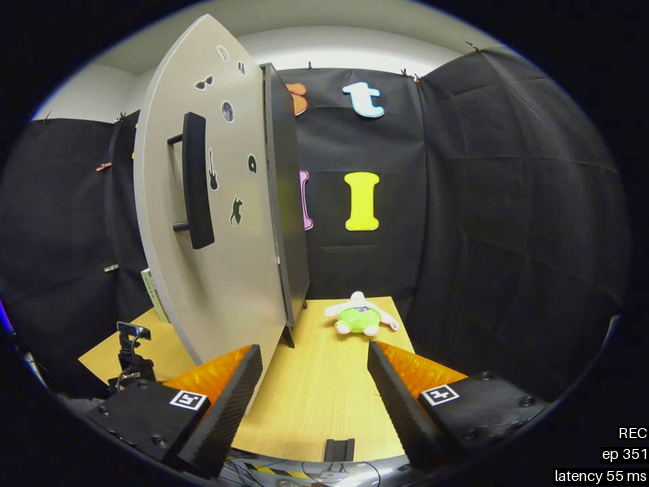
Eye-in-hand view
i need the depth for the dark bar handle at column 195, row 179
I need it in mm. 154 millimeters
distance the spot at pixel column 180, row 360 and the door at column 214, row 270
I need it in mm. 627 millimeters
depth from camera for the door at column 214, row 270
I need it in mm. 235 millimeters
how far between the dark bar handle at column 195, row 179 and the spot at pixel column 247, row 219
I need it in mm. 193 millimeters
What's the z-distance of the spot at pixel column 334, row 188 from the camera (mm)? 993 millimeters
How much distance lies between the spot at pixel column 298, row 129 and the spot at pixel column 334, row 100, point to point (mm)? 262 millimeters
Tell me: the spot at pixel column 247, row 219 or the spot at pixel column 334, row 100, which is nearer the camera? the spot at pixel column 247, row 219
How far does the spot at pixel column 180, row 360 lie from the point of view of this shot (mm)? 522 millimeters
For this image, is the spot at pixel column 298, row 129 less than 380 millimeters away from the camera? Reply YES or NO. NO
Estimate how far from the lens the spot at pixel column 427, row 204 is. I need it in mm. 1025 millimeters
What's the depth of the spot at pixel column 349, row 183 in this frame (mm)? 990 millimeters
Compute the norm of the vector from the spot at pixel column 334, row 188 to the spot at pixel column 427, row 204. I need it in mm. 498 millimeters
